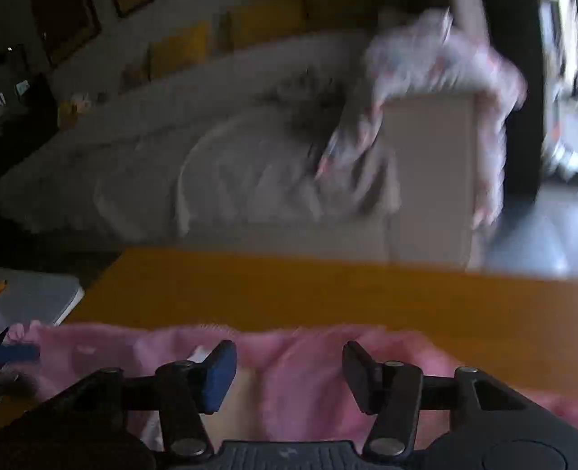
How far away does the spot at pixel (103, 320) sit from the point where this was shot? 328 millimeters
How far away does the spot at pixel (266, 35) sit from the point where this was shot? 1386 millimeters
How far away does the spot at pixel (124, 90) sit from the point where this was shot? 1852 millimeters
